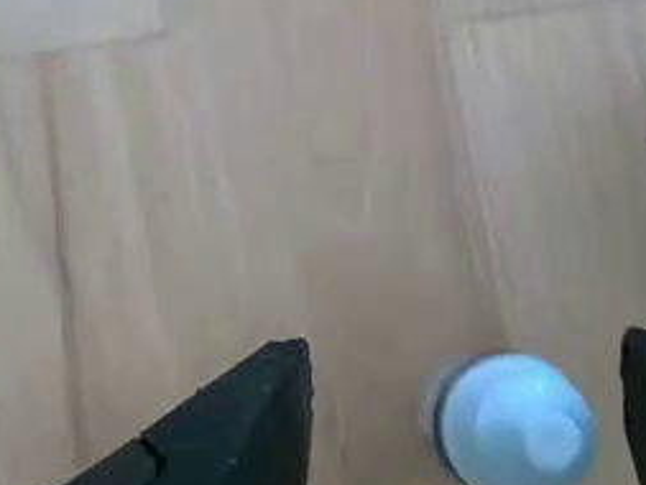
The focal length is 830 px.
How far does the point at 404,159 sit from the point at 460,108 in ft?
0.04

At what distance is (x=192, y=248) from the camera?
134 mm

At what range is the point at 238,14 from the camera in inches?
5.49

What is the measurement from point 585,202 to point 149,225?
0.233ft

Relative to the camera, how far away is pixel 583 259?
0.436 feet

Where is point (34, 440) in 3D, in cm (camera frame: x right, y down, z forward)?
(-4.4, 3.0, 13.0)

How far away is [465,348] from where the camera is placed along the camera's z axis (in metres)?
0.13

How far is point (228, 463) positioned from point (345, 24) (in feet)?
0.29

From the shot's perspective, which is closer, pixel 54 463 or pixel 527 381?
pixel 527 381

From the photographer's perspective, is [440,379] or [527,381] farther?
[440,379]

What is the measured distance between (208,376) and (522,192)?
0.191 feet

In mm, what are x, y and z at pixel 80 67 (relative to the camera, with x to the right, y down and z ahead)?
(-40, -29, 138)

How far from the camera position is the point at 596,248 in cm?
13.3

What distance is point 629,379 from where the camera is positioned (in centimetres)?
10.3

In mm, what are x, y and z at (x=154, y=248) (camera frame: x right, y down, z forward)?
(-26, 1, 134)

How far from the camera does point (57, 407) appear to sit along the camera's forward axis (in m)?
0.13

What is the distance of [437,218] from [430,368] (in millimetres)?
24

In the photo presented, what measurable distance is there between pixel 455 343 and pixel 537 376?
0.04 meters

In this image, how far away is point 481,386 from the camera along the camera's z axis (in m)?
0.10

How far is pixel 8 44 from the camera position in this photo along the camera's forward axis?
13.9cm

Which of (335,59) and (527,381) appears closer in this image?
(527,381)
